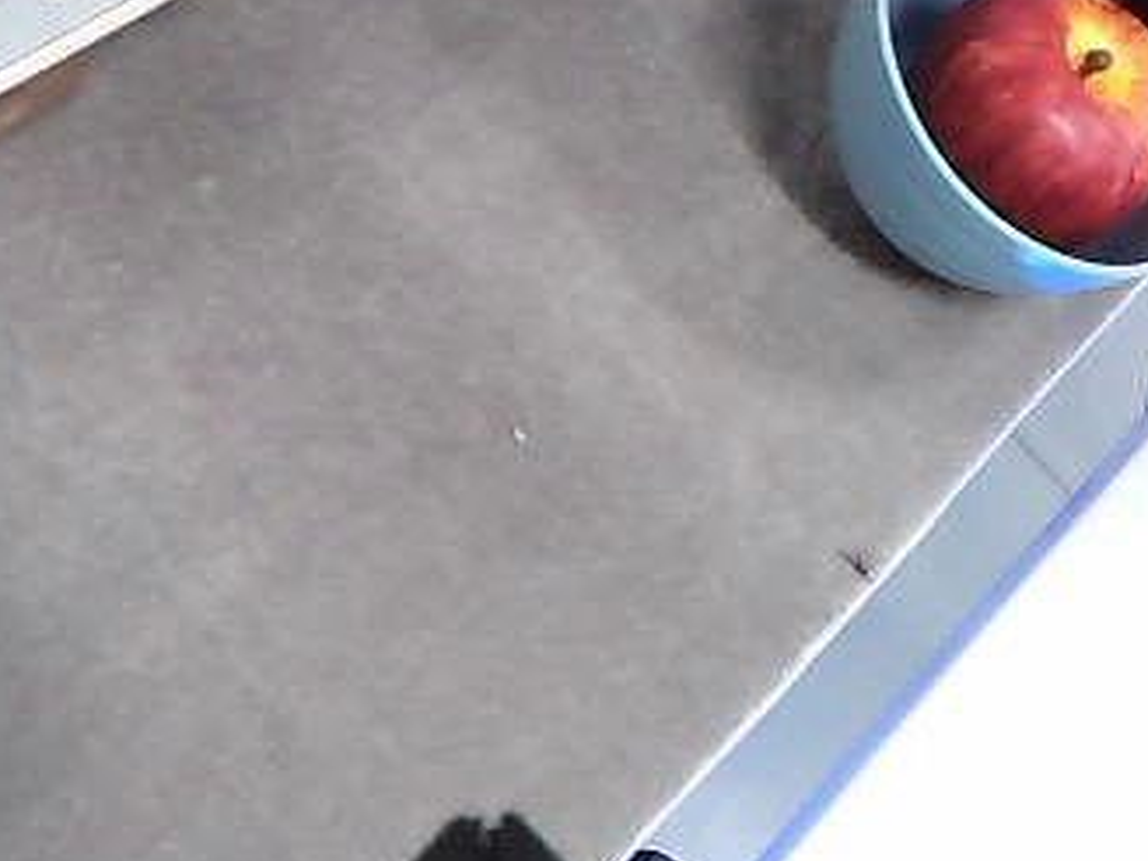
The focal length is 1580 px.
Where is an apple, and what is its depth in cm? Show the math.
Pixel: (1044, 92)
Edge pixels: (958, 7), (1146, 195)
Size in pixels = √((1146 - 958)² + (195 - 7)²) = 266 px
Actual size ≈ 7.3 cm
Distance from the camera = focal length · actual size / size in pixels = 1580 · 7.3 / 266 = 43.4 cm
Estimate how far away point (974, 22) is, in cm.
43.4
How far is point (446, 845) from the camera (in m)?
0.124
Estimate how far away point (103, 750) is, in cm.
35.1
